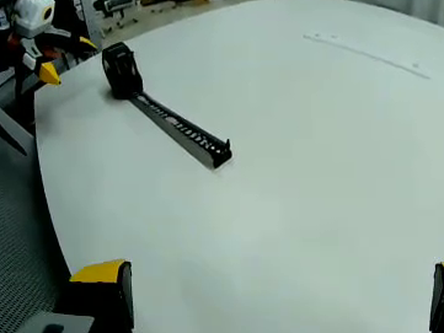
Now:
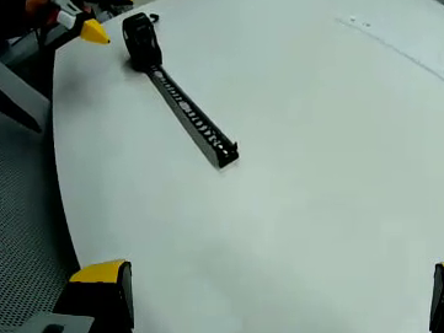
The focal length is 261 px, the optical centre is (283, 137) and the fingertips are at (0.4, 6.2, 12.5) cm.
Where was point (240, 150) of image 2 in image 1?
[232, 148]
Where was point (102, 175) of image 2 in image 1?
[92, 189]
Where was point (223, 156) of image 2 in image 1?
[217, 156]
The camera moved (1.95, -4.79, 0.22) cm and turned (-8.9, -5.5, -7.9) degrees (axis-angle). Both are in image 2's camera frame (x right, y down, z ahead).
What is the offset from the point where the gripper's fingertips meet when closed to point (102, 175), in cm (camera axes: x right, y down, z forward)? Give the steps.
Same point in image 1: (92, 189)
Lens distortion: large, but it has little effect on this depth
With the camera's turn undone = (92, 189) rotated by (8.9, 5.5, 7.9) degrees = (128, 123)
Disparity in y = 123 - 175 = -52 px
Pixels from centre = 123 - 137 = -14 px
Depth = (focal length * move down - pixels from centre * move ahead) / disparity = (261 * (-4.79) - (-14) * 0.22) / (-52) = (-1250.19 - (-3.08)) / (-52) = -1247.11 / (-52) = 24.0 cm
Right of the camera ≈ -20.3 cm
Down from the camera ≈ 4.2 cm
Offset = (right, down, depth) - fingertips = (-20.3, 4.2, 24.0) - (0.4, 6.2, 12.5) = (-20.7, -2.0, 11.5) cm
Between the fingers? no
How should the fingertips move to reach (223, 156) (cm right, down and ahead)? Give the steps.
Same point in image 1: (217, 156)
Lens distortion: small
With the camera's turn undone = (217, 156) rotated by (8.9, 5.5, 7.9) degrees = (244, 108)
Disparity in y = 108 - 156 = -48 px
Pixels from centre = 108 - 137 = -29 px
Depth = (focal length * move down - pixels from centre * move ahead) / disparity = (261 * (-4.79) - (-29) * 0.22) / (-48) = (-1250.19 - (-6.38)) / (-48) = -1243.81 / (-48) = 25.9 cm
Right of the camera ≈ -6.1 cm
Down from the camera ≈ 1.9 cm
Offset = (right, down, depth) - fingertips = (-6.1, 1.9, 25.9) - (0.4, 6.2, 12.5) = (-6.5, -4.3, 13.4) cm
Between the fingers? no
